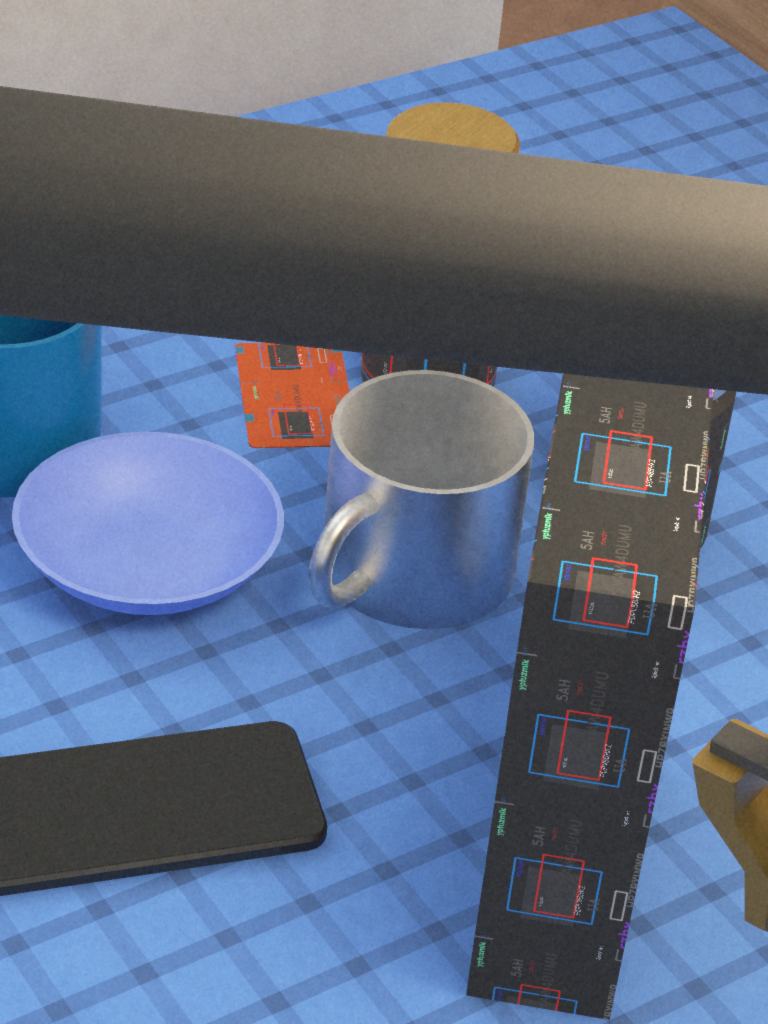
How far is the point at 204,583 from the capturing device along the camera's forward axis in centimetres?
111.0

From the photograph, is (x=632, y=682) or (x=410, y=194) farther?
(x=632, y=682)

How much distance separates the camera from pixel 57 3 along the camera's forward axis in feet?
5.156

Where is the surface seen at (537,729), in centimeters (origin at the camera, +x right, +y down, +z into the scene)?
(5.3, 7.5, 85.1)

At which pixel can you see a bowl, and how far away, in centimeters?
[148, 521], 114.1 centimeters

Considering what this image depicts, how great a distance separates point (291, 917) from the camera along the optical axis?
967 mm

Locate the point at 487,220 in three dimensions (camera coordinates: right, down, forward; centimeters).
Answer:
(2.4, -6.8, 57.8)

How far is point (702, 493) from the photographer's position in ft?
2.800

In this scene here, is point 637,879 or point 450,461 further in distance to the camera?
point 450,461

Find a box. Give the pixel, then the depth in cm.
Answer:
[592,691], 83.7 cm

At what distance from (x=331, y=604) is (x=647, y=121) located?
0.510 meters

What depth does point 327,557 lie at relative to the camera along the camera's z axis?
1.053 metres

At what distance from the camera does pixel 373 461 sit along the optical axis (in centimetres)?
114.4

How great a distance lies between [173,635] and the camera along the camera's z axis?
3.569 feet

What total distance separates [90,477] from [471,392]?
0.590 ft

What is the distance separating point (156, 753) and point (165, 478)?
0.175 meters

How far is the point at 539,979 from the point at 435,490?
226 millimetres

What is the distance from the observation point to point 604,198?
1.938 ft

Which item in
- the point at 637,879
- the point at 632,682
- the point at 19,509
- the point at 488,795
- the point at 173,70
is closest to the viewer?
the point at 632,682
